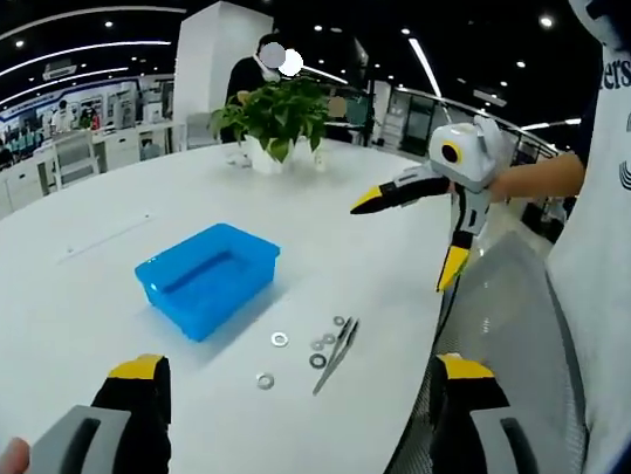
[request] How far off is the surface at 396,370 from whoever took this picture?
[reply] That's 246 mm.
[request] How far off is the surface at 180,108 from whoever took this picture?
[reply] That's 2814 mm.
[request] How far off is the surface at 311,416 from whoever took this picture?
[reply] That's 189 mm.
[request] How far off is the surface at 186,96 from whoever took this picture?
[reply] That's 2680 mm.
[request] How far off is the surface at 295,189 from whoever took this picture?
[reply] That's 712 mm.
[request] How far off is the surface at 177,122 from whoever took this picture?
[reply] That's 2394 mm.
